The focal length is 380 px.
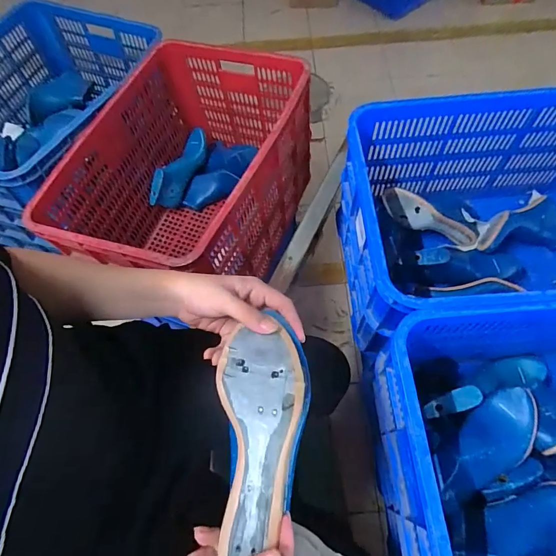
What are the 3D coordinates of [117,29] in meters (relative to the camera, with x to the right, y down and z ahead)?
(-0.482, -0.746, 1.128)

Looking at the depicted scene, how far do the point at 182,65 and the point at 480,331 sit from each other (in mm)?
1024

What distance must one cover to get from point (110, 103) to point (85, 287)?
0.682 m

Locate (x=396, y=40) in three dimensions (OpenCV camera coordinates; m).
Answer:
(0.772, -1.546, 2.444)

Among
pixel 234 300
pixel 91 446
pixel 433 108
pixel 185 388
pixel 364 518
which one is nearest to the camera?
pixel 234 300

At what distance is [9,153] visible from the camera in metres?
1.141

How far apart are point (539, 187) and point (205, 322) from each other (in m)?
0.945

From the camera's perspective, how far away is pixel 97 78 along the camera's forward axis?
1314mm

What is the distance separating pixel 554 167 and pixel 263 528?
3.262 ft

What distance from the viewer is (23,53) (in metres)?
1.200

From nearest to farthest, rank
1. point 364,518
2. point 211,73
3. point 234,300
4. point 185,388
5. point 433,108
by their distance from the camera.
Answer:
point 234,300, point 185,388, point 433,108, point 211,73, point 364,518

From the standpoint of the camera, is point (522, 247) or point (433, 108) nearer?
point (433, 108)

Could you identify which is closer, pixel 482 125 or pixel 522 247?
pixel 482 125

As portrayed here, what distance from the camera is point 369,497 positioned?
121.7 centimetres

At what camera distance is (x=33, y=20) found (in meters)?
1.186

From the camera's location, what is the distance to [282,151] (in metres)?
0.915

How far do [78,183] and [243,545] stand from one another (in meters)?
0.879

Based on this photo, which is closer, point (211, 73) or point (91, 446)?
point (91, 446)

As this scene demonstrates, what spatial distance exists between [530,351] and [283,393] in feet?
2.046

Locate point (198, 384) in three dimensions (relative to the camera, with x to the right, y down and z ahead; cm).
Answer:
(-13.0, 17.4, 61.7)

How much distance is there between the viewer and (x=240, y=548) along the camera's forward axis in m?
0.337

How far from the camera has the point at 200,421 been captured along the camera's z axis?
591 millimetres

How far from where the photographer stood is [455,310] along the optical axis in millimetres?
529
